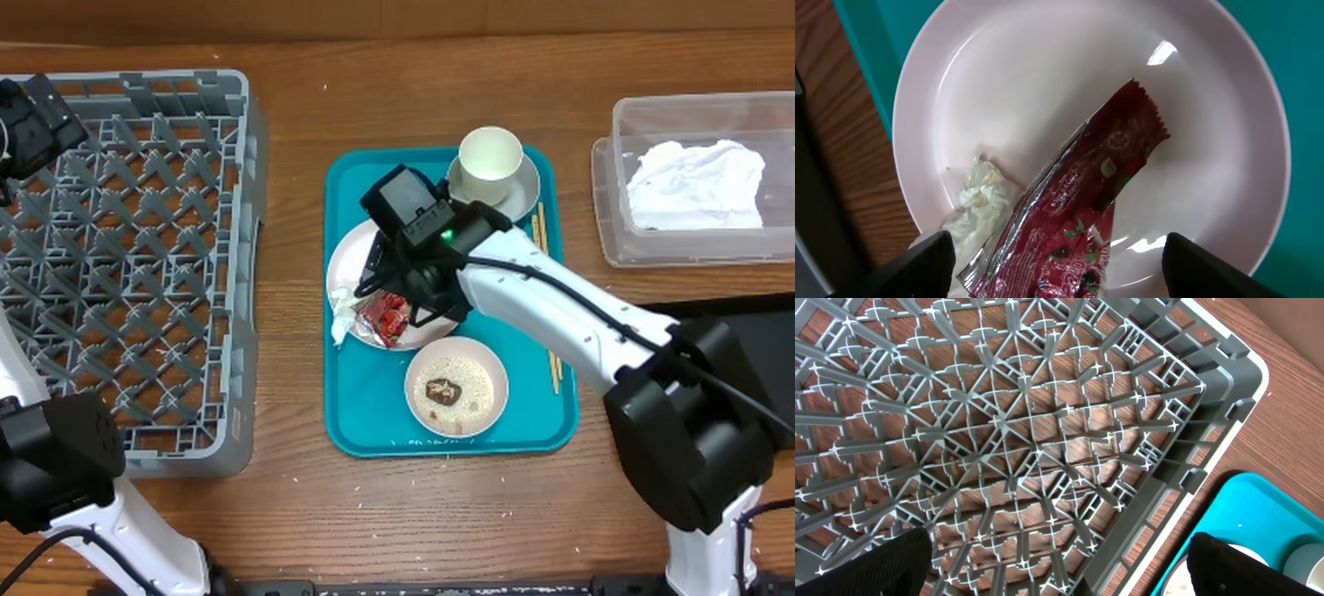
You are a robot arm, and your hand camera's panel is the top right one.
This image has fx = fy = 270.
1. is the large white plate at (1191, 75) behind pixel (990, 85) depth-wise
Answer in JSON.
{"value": false}
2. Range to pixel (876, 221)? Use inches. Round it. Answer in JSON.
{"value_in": 8}
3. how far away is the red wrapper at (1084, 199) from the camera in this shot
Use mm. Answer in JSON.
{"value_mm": 115}
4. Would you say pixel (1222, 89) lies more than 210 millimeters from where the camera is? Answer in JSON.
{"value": false}
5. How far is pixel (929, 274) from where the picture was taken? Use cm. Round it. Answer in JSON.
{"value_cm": 8}
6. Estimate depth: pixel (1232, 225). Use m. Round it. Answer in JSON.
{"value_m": 0.12}
